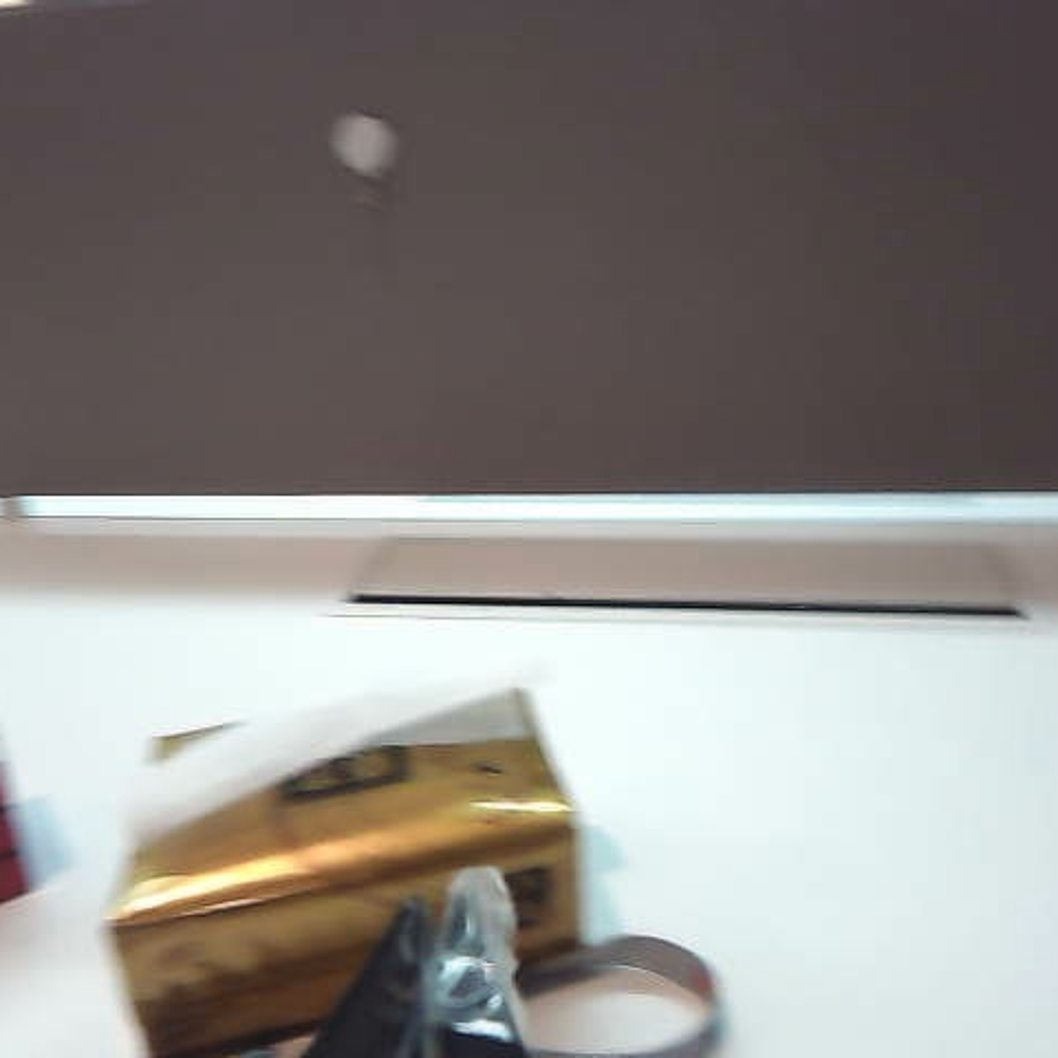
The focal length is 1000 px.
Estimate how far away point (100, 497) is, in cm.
73.6
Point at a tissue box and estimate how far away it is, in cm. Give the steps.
Pixel: (347, 862)
Edges: (107, 921), (569, 797)
Span in the image = √((569 - 107)² + (921 - 797)²) = 478 px
Physical span ≈ 13.3 cm
Depth = focal length × physical span / span in the image = 1000 × 13.3 / 478 = 27.8 cm
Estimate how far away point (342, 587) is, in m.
0.611
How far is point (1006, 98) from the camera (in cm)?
53.6
